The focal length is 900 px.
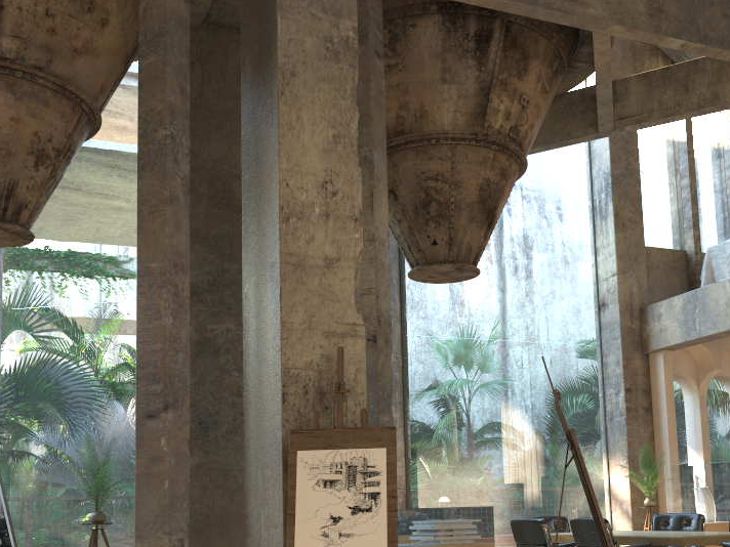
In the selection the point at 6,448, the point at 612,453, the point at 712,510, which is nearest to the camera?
the point at 612,453

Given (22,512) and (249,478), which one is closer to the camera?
(249,478)

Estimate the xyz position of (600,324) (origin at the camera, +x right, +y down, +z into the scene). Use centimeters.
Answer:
(373, 80, 1418)

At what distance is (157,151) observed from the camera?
25.6 feet

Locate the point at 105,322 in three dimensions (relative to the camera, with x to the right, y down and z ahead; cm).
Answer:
(-1303, 249, 4581)

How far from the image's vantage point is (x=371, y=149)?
8.50m

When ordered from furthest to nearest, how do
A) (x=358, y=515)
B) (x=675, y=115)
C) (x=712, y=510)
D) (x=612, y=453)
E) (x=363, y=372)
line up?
(x=712, y=510) > (x=612, y=453) > (x=675, y=115) > (x=363, y=372) > (x=358, y=515)

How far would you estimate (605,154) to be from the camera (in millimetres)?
14526

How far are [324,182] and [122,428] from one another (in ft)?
124

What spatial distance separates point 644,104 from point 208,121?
5.33 m

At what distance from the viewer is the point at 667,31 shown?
9468mm

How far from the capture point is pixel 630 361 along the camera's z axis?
1360 cm

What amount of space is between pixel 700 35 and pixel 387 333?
4660 mm

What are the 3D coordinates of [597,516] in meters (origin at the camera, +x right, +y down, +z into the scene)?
(1.62, 1.68, 6.06)

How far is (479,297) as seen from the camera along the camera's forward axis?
54.0 m

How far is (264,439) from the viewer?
21.2ft

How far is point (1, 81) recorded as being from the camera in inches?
322

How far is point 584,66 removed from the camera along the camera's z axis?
1137cm

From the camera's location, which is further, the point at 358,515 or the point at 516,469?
the point at 516,469

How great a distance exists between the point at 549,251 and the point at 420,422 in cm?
1574

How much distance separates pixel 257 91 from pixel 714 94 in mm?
6315

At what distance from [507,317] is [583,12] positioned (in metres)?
47.7
